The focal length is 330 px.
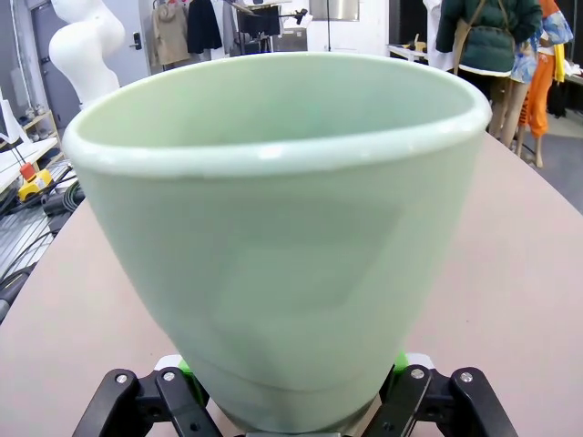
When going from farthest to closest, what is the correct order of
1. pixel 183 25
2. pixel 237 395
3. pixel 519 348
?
1. pixel 183 25
2. pixel 519 348
3. pixel 237 395

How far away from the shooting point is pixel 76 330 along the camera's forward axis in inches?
7.95

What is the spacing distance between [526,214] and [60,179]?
2.828 ft

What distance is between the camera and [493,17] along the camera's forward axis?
3.979 ft

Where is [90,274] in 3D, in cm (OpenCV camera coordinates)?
(-17.6, 3.8, 25.0)

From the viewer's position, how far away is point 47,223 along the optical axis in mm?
584

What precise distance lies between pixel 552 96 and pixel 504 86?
2.985 m

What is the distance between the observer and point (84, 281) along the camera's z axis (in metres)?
0.243

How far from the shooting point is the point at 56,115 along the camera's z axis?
3.557 meters

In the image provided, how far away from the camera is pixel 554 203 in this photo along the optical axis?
0.299m

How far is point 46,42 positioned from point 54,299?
473.0 centimetres

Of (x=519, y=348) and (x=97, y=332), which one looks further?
(x=97, y=332)

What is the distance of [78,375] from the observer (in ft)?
0.562

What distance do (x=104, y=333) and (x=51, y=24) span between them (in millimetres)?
4716

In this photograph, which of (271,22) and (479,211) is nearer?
(479,211)

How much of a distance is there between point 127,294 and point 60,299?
0.224 feet

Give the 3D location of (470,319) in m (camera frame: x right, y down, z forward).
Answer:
(0.119, 0.059, 0.196)

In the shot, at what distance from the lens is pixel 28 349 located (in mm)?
184

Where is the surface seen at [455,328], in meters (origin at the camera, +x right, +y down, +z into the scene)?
(0.104, 0.063, 0.191)

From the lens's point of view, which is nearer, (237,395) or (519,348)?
(237,395)

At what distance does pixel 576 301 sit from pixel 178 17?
12.727ft

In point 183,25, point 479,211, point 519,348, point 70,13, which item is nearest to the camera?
point 519,348

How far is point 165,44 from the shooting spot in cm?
303.4
